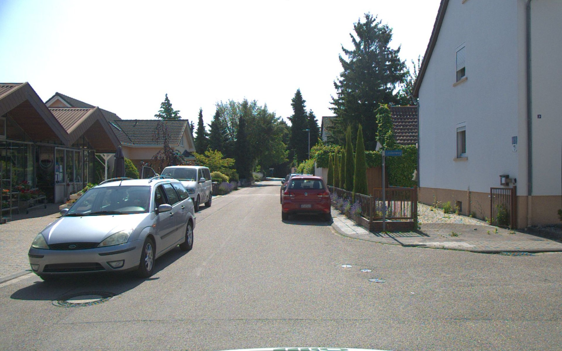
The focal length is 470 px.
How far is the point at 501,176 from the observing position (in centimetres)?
1414

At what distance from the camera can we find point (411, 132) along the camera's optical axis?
2847 centimetres

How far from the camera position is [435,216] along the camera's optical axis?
16.5 meters

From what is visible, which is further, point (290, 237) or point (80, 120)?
point (80, 120)

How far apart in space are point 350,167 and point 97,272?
11790 mm

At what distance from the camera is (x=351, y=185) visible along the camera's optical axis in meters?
18.0

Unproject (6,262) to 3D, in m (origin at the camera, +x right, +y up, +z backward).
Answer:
(-5.42, -1.67, -9.18)

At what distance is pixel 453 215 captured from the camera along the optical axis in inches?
652

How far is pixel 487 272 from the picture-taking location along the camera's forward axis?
7.63 m

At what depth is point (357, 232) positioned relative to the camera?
12843 mm

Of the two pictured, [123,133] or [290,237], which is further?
[123,133]

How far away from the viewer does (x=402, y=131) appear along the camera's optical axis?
2860cm

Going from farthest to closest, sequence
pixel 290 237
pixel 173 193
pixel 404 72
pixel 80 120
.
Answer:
1. pixel 404 72
2. pixel 80 120
3. pixel 290 237
4. pixel 173 193

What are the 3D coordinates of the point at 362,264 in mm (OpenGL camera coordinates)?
(1354, -1540, -8310)

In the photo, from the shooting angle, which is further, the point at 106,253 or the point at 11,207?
the point at 11,207

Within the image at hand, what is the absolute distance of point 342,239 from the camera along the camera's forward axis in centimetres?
1148

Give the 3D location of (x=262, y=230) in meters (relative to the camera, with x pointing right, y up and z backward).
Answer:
(-0.63, -1.55, -13.17)

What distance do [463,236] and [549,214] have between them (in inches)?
127

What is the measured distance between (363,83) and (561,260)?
46311 millimetres

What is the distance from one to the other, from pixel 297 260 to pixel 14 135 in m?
16.8

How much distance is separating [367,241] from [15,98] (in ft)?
43.4

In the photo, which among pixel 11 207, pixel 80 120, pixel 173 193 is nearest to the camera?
pixel 173 193

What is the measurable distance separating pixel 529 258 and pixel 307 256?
422 cm
